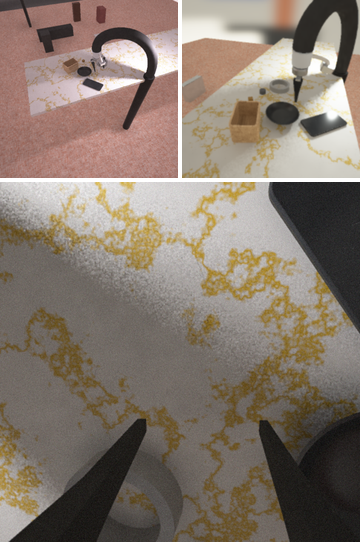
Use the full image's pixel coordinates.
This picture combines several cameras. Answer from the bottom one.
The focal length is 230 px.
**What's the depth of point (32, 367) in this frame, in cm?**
22.2 cm

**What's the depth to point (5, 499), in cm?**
27.7 cm

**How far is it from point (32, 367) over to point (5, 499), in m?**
0.160 m

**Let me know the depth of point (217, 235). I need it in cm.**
15.0 cm

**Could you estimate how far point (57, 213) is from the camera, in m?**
0.181 m

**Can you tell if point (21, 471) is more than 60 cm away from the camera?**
no

